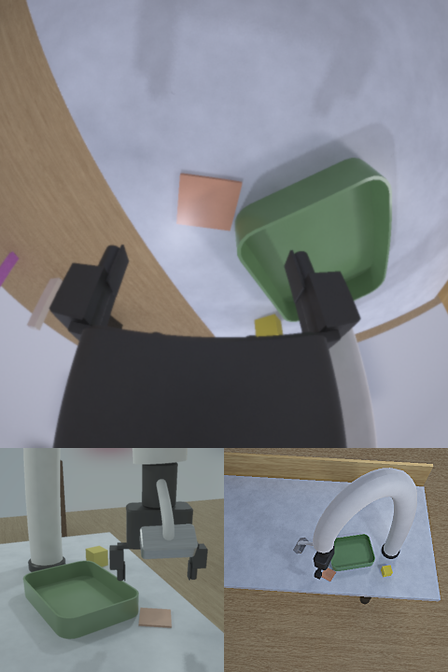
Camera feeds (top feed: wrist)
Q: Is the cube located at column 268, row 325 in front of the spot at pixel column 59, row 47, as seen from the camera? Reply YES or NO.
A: NO
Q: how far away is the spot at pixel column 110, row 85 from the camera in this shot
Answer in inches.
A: That's 5.2 in.
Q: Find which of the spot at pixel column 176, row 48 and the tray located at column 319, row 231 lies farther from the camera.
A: The tray located at column 319, row 231 sits farther back.
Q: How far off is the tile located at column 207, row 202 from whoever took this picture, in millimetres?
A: About 202 mm from the camera.
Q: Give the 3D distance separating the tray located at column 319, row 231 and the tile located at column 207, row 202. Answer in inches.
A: approx 5.2 in
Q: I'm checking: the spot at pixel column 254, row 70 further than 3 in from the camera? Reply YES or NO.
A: YES
